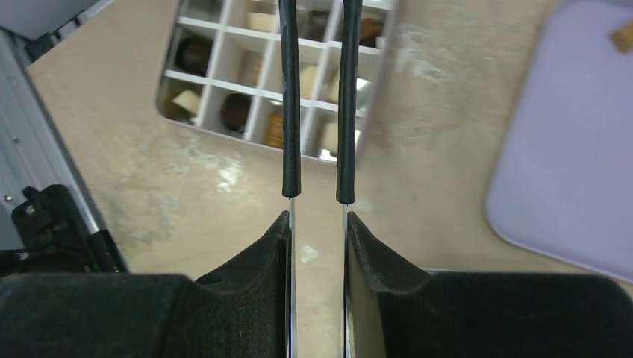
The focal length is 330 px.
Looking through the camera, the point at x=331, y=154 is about 28 centimetres away.
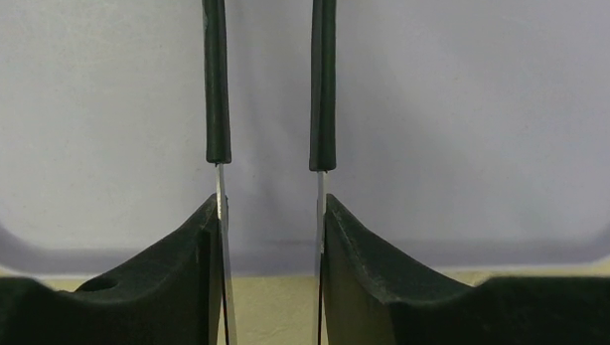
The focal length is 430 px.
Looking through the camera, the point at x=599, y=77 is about 21 centimetres away.
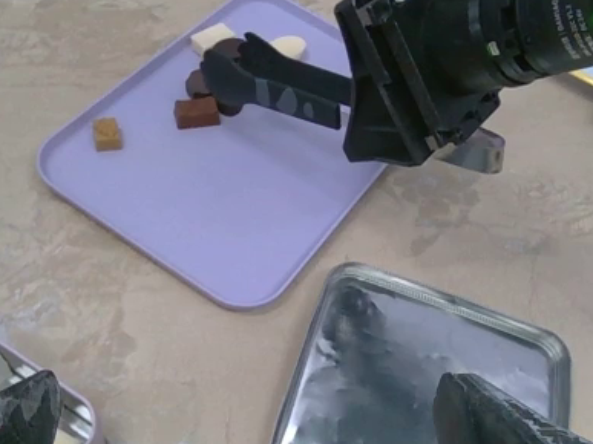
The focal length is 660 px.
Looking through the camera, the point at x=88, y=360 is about 43 centimetres away.
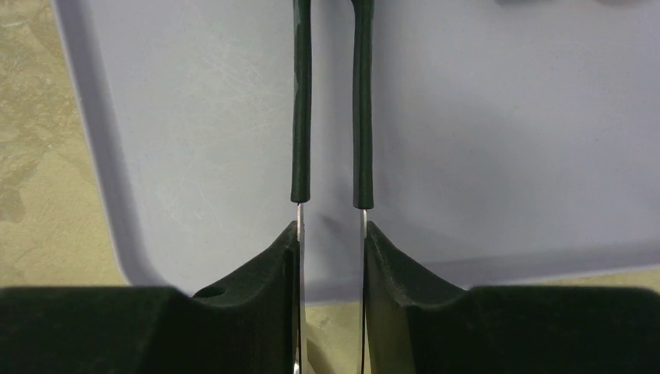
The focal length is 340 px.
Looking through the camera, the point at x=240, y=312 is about 5 centimetres away.
